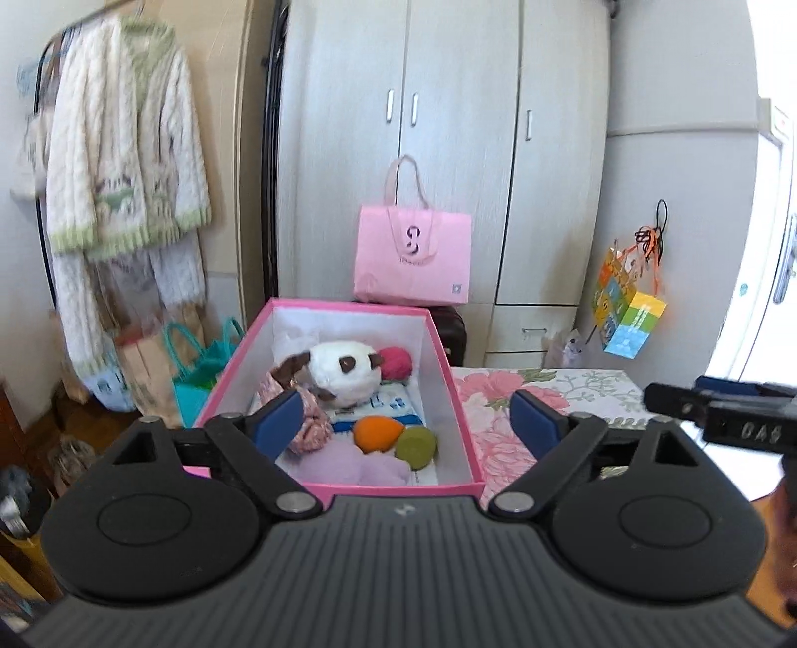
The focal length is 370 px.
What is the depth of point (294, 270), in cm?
110.8
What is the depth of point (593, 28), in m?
0.866
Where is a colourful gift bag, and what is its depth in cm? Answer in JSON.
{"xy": [628, 309], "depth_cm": 80.8}
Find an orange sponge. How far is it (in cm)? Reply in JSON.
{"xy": [379, 434], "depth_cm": 36.2}
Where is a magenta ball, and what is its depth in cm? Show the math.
Location: (396, 362)
Opposite edges: (393, 346), (398, 381)
Apparent size = sqrt((398 - 393)^2 + (381 - 346)^2) = 35 px
Real size: about 4.4 cm
Depth = focal length * real size / apparent size = 370 * 4.4 / 35 = 46.5 cm
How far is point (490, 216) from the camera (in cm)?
110.8
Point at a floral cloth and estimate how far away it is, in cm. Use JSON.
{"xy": [495, 438], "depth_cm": 41.3}
